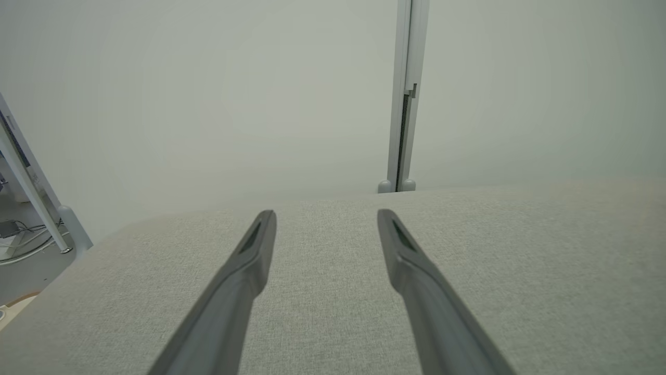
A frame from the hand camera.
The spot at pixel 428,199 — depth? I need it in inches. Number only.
16.5
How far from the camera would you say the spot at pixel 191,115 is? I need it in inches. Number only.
25.7
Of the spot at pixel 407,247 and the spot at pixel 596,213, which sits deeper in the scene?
spot at pixel 596,213
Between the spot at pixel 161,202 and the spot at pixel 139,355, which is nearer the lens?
spot at pixel 139,355
